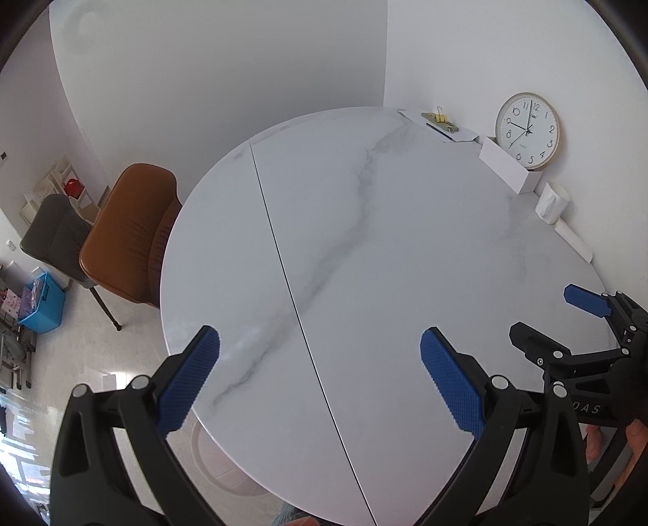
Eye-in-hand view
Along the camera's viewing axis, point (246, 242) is 464 mm out.
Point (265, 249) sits 452 mm from the camera.
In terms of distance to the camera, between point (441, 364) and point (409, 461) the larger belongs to point (409, 461).
